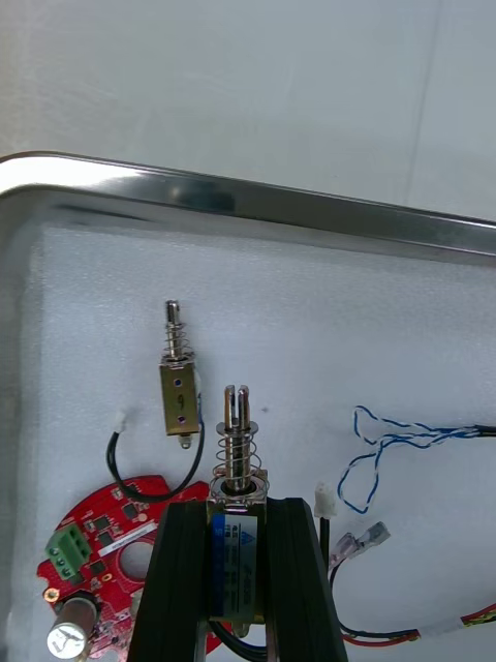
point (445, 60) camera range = 16.1 cm
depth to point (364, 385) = 18.2 cm
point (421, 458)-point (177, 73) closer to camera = point (177, 73)
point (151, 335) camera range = 16.8 cm
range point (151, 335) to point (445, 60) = 16.3 cm
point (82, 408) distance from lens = 17.1 cm
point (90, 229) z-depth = 15.6 cm
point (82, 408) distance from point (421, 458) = 15.7 cm
